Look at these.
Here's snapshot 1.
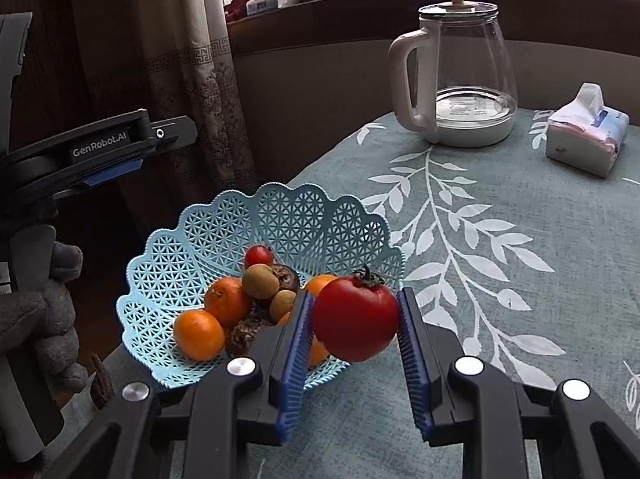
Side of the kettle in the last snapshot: right.
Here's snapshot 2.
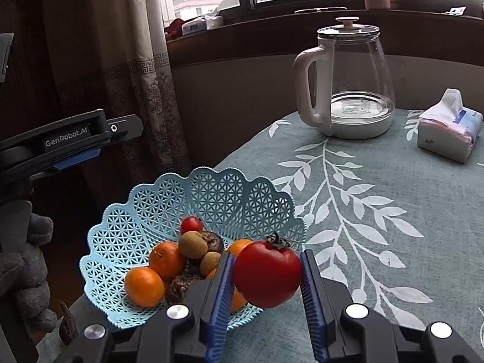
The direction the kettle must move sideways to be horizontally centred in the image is left.
